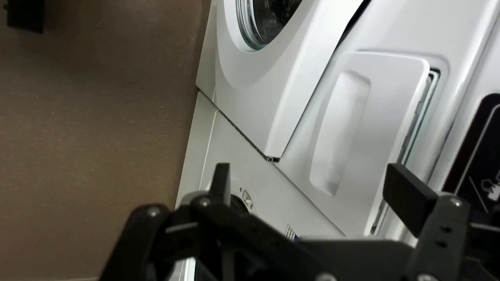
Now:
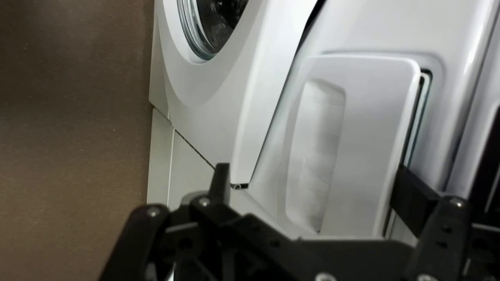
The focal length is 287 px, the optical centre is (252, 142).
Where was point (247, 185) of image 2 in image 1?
[278, 159]
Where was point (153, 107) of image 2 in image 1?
[198, 90]
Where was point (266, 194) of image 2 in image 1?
[293, 168]
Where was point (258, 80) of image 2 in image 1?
[300, 69]
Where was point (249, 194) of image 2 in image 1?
[278, 167]
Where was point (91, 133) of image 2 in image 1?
[142, 107]
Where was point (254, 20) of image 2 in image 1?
[302, 19]
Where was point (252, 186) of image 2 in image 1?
[282, 160]
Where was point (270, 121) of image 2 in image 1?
[305, 106]
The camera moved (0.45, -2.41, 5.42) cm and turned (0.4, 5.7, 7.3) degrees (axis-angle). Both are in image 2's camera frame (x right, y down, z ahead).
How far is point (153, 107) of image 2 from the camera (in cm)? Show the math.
Match in image 1: (198, 90)
Lens distortion: small
With the camera's turn undone = (198, 90) rotated by (-0.4, -5.7, -7.3) degrees = (162, 100)
Parallax in x = 162 - 153 = 9 px, too small to triangulate
Estimated depth ≈ 75.9 cm
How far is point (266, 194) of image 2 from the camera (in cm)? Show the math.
Match in image 1: (293, 168)
Lens distortion: small
With the camera's turn undone = (293, 168) rotated by (-0.4, -5.7, -7.3) degrees = (267, 166)
Parallax in y = 166 - 194 = -28 px
Pixels from centre = 166 - 142 = 24 px
Depth = (focal length * move down - pixels from centre * move ahead) / parallax = (287 * (-2.41) - 24 * 5.42) / (-28) = (-691.67 - 130.08) / (-28) = -821.75 / (-28) = 29.3 cm
